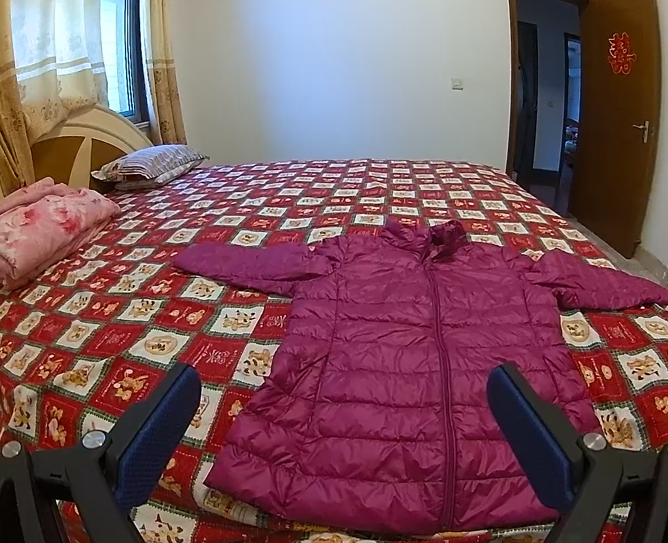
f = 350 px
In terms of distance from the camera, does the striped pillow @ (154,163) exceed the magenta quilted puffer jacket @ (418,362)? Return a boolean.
true
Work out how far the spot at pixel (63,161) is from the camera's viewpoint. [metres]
1.122 metres
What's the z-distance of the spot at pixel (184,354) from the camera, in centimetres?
44.6 centimetres
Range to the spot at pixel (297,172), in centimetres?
145.3 centimetres
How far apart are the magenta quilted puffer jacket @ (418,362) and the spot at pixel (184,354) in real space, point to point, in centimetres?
31.7 centimetres
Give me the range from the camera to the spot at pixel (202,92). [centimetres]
219.3 centimetres
